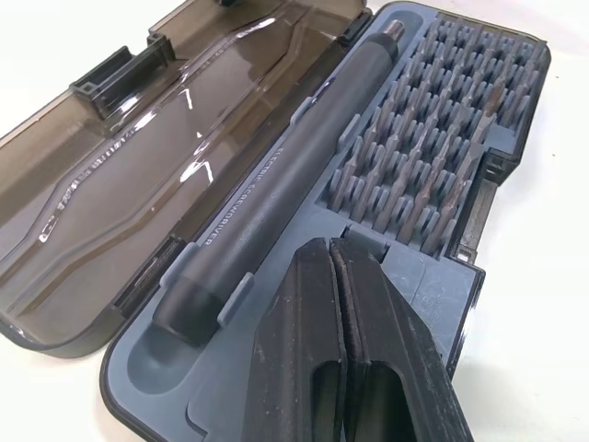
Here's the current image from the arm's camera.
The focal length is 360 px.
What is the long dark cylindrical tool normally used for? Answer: It is used for turning screws.
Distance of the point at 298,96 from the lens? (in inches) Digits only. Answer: 6.7
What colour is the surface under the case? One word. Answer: White
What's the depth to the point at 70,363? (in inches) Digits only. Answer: 4.2
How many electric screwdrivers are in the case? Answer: There is one electric screwdriver in the case.
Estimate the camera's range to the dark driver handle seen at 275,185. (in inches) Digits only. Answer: 5.0
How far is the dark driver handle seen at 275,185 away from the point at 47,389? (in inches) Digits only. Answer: 3.6
